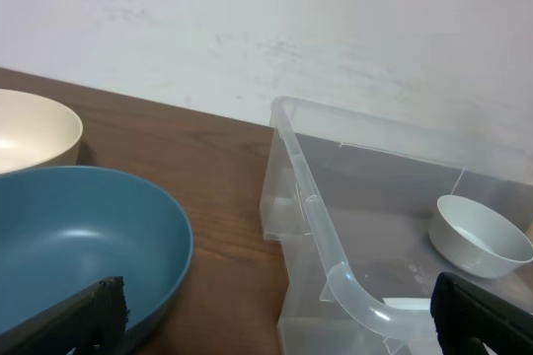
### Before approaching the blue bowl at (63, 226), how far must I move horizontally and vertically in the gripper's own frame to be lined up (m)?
Left by 0.180 meters and down by 0.086 meters.

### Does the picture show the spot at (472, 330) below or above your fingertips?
Below.

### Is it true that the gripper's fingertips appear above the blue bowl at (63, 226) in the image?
No.

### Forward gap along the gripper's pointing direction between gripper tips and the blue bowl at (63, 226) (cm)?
~15.8 centimeters.

